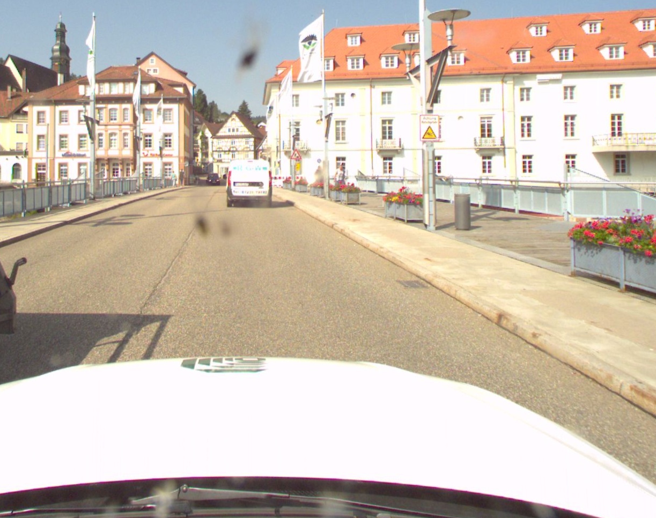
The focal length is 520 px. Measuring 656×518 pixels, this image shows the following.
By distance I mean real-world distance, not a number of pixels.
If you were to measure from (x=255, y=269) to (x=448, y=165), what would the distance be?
47.3 m

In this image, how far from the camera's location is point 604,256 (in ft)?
23.2

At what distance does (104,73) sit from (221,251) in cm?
6391

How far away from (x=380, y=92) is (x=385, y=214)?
3867cm

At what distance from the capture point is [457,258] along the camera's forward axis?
8.44 metres

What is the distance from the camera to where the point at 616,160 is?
52569 millimetres

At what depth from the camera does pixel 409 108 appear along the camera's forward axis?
168 feet

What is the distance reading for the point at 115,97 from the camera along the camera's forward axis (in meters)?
56.2

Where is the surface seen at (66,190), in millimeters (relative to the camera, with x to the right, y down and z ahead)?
(-9905, -2405, 18196)

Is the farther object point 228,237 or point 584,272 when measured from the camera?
point 228,237

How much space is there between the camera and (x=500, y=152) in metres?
52.1

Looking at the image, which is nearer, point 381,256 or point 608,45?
point 381,256

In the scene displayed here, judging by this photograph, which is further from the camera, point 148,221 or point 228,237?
point 148,221

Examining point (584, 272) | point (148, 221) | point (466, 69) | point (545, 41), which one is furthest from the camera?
point (545, 41)

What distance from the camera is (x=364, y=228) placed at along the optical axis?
40.0ft

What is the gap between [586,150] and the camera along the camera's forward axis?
52.5 m

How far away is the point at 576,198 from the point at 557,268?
24.9 ft

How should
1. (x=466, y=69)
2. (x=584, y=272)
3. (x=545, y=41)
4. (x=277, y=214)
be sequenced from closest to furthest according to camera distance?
(x=584, y=272) < (x=277, y=214) < (x=466, y=69) < (x=545, y=41)

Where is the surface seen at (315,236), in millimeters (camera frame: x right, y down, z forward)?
(-325, -473, 11368)

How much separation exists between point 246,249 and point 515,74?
48584mm

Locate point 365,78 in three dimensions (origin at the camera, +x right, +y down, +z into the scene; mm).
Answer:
(3539, -17272, 50377)

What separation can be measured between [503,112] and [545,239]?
1752 inches

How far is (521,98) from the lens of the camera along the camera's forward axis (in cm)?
5175
